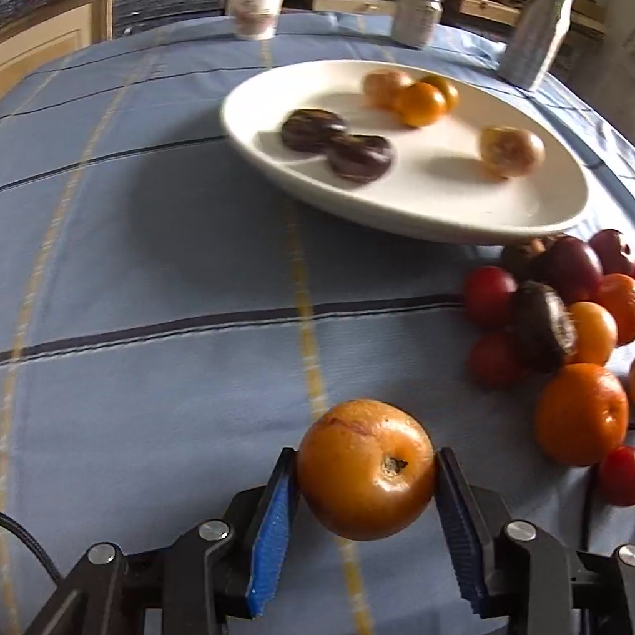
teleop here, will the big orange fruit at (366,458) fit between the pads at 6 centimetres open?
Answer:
Yes
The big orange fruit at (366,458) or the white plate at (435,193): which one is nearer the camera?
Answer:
That's the big orange fruit.
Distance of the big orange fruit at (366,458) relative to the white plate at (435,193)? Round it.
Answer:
Somewhere around 18 centimetres.
